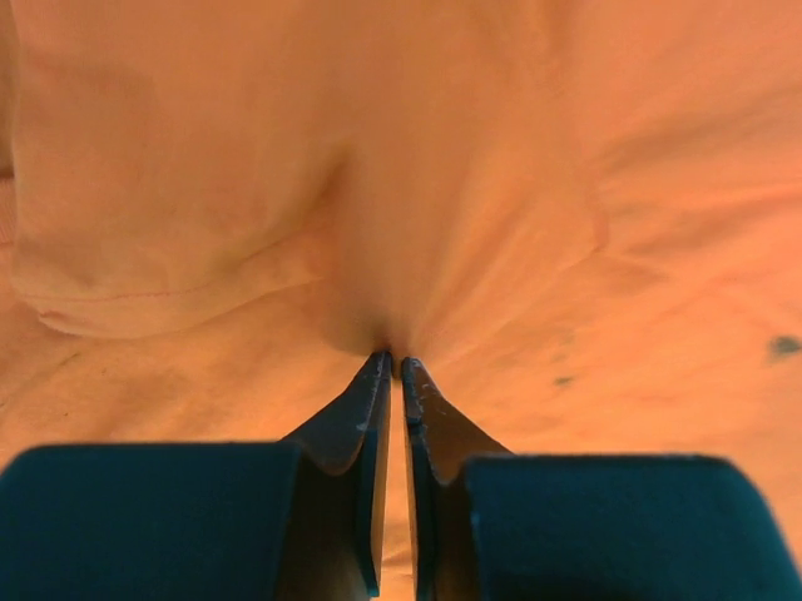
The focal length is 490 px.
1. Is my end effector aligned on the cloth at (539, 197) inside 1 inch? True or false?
False.
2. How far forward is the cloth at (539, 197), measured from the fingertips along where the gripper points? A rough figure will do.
2 inches.
